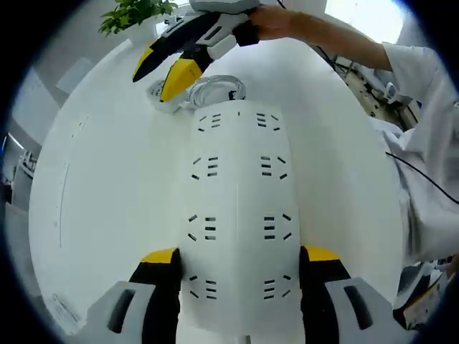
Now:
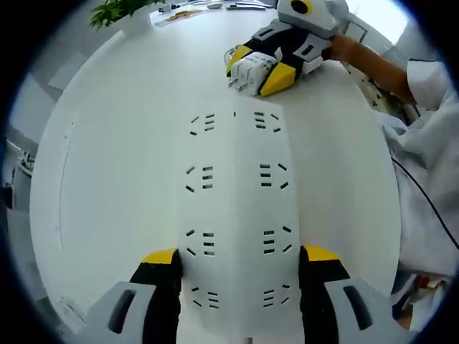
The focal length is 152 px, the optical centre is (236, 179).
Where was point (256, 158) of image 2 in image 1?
[257, 150]
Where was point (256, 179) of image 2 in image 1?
[257, 169]
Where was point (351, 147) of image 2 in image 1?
[348, 146]
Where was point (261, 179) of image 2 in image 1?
[262, 169]
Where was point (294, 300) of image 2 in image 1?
[295, 295]
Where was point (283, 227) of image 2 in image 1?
[283, 215]
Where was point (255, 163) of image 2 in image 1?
[257, 155]
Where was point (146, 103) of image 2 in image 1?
[152, 106]
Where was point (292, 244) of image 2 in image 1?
[292, 232]
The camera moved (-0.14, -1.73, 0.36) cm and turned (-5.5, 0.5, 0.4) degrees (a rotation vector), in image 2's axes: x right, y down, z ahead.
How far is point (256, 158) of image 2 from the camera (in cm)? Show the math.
Match in image 1: (257, 150)
Lens distortion: small
Corrected for the turn = (257, 150) rotated by (5.5, -0.5, -0.4) degrees = (256, 134)
Parallax in y = 134 − 158 = -24 px
Pixels from centre = 134 − 179 = -45 px
Depth = (focal length × move down − pixels from centre × move ahead) ÷ parallax = (152 × (-1.73) − (-45) × 0.36) ÷ (-24) = (-262.96 − (-16.2)) ÷ (-24) = -246.76 ÷ (-24) = 10.3 cm
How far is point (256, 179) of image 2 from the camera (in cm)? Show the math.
Match in image 1: (257, 169)
Lens distortion: small
Corrected for the turn = (257, 169) rotated by (5.5, -0.5, -0.4) degrees = (256, 154)
Parallax in y = 154 − 179 = -25 px
Pixels from centre = 154 − 179 = -25 px
Depth = (focal length × move down − pixels from centre × move ahead) ÷ parallax = (152 × (-1.73) − (-25) × 0.36) ÷ (-25) = (-262.96 − (-9)) ÷ (-25) = -253.96 ÷ (-25) = 10.2 cm
